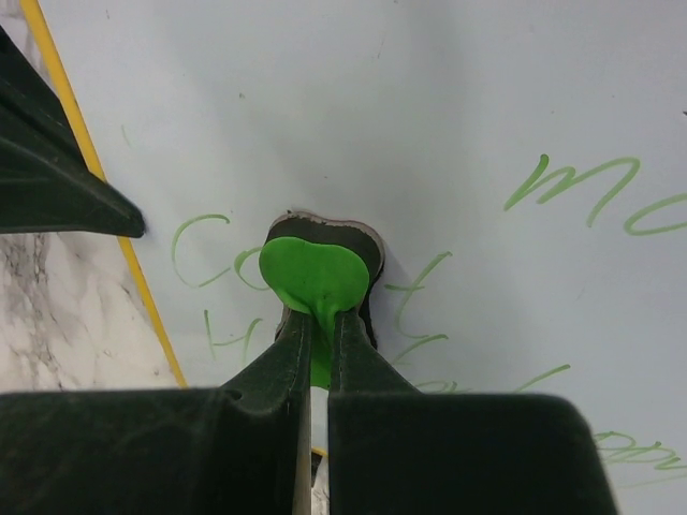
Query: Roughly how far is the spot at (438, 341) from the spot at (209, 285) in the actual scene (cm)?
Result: about 10.2 cm
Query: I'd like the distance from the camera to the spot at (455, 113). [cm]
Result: about 10.4 cm
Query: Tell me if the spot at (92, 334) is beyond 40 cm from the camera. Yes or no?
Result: no
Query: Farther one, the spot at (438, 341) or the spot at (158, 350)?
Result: the spot at (158, 350)
